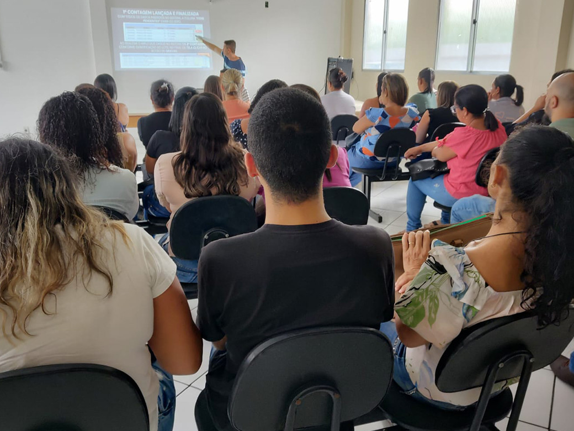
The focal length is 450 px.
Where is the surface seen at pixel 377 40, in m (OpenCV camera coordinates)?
(1.62, -3.14, 8.18)

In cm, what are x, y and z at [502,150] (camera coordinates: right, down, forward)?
(53, -16, 114)

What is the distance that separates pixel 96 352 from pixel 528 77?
587 centimetres

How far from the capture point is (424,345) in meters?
1.18

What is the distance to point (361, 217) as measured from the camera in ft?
7.14

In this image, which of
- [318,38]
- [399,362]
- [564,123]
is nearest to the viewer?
[399,362]

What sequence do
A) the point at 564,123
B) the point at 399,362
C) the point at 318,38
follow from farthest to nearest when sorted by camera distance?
1. the point at 318,38
2. the point at 564,123
3. the point at 399,362

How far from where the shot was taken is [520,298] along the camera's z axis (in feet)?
3.49

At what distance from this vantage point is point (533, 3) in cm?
526

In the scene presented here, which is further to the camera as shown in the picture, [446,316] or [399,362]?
[399,362]

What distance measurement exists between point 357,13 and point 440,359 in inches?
337

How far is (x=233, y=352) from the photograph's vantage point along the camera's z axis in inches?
39.1

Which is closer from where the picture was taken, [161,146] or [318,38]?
[161,146]

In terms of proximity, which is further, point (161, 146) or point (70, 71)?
point (70, 71)

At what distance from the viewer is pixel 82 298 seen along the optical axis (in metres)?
0.84

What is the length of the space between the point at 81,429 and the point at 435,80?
7064mm

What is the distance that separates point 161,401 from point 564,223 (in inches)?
40.6

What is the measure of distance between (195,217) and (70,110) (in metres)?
0.67

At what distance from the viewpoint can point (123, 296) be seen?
881mm

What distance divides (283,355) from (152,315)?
30 centimetres

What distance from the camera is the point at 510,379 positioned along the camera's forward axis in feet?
3.76

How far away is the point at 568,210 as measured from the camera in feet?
3.27

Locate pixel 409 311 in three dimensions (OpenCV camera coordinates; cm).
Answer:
(28, 22, 105)
